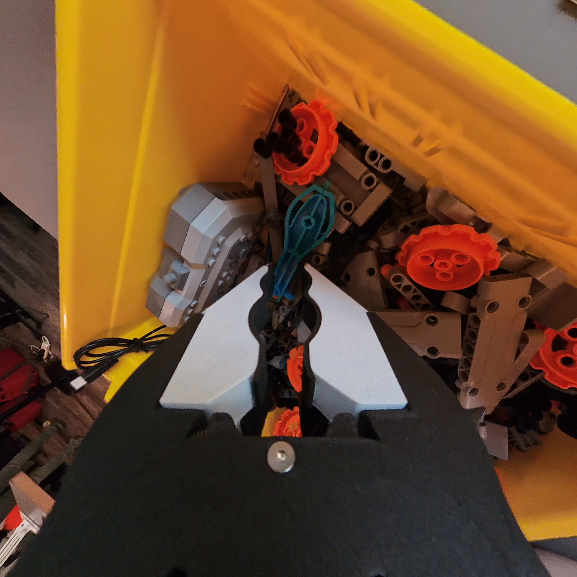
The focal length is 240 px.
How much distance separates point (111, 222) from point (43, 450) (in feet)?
16.567

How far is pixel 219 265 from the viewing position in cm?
14.5

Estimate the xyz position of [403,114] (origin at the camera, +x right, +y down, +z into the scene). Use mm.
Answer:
(33, -50, 70)

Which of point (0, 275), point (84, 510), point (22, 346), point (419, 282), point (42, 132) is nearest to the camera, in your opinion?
point (84, 510)

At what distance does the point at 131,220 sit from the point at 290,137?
8.9 cm

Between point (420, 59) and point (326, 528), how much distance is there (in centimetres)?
8.6

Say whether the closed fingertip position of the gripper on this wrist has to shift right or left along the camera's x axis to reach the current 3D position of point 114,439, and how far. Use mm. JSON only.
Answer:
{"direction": "left", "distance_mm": 40}

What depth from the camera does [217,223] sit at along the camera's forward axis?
121 millimetres

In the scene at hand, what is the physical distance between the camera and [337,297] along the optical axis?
10.4 cm

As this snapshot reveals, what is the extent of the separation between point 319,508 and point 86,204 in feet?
0.415

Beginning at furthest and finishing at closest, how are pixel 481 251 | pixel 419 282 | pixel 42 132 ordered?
pixel 42 132 → pixel 419 282 → pixel 481 251

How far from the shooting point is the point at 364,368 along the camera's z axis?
2.88 inches

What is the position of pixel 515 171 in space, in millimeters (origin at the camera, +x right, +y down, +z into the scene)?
(55, -29, 59)

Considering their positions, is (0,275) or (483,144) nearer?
(483,144)

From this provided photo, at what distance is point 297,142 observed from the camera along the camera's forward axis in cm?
12.4

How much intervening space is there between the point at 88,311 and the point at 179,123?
113mm

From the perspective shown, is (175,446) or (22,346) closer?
(175,446)

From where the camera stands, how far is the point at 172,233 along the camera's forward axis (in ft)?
0.417

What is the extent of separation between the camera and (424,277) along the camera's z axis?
0.413 ft

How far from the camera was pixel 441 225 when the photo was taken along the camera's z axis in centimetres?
11.5

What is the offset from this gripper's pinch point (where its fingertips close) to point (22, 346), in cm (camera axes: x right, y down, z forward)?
(-260.5, 57.9, 222.1)

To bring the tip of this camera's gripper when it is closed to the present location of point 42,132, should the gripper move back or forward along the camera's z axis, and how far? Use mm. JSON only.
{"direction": "forward", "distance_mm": 67}

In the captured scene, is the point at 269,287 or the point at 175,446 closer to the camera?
the point at 175,446

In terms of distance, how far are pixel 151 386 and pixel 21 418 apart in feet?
14.285

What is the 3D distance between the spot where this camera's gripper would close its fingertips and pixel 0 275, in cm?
293.3

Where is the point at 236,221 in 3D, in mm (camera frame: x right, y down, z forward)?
(-28, -36, 131)

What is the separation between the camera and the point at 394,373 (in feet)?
0.235
